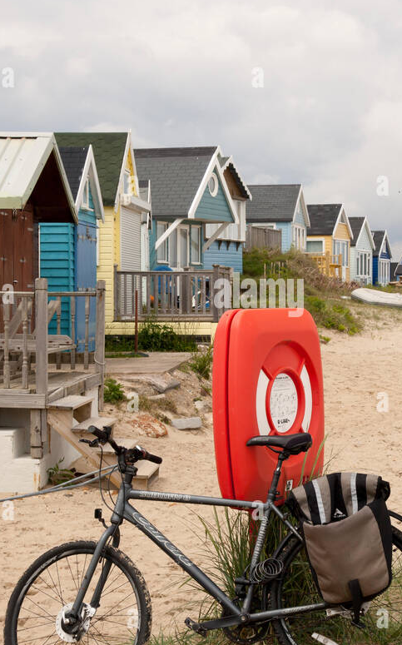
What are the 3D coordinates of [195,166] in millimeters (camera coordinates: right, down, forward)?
(-189, -5375, 29995)

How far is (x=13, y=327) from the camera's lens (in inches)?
391

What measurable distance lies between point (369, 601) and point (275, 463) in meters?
1.05

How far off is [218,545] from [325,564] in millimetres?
914

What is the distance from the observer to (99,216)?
66.3 ft

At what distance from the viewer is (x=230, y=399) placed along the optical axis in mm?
4776

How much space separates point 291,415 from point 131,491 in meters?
1.18

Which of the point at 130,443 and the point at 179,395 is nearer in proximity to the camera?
the point at 130,443

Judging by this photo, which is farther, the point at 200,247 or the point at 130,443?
the point at 200,247

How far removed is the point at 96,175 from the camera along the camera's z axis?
1976cm

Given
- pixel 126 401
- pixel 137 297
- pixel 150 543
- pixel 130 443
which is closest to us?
pixel 150 543

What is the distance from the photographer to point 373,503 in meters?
4.05

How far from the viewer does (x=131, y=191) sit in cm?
2300

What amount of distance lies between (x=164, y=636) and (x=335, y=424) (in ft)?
31.0

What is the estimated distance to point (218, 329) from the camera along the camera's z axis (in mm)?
4926

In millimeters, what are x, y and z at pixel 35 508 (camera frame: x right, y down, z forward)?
(-1631, 1843, 8683)

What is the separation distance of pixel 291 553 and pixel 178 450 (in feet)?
24.9

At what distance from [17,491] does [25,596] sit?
4.99 m

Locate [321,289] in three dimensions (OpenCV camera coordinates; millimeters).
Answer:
(5120, -1413, 36605)

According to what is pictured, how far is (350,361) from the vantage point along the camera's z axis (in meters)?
20.2

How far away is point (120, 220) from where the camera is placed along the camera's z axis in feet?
72.1

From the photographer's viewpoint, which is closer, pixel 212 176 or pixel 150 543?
pixel 150 543

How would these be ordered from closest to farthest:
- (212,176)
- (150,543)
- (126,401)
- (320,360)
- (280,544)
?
(280,544) < (320,360) < (150,543) < (126,401) < (212,176)
